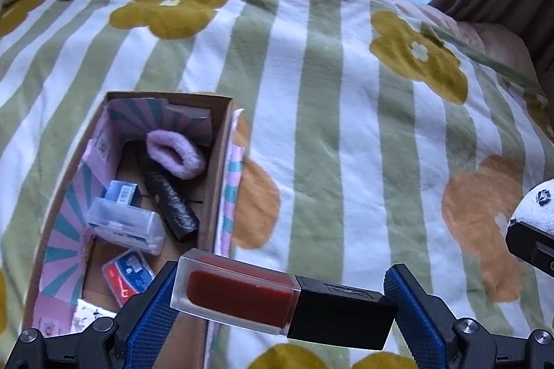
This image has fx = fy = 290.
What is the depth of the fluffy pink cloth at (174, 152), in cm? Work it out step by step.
Real span ≈ 5.0 cm
Opposite edges: (163, 167), (187, 137)
Span in the image = √((187 − 163)² + (167 − 137)²) = 38 px
Distance = focal length × real span ÷ span in the image = 290 × 5.0 ÷ 38 = 38.2 cm
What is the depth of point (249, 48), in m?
0.51
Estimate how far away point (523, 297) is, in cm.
37.9
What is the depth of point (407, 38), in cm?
60.3
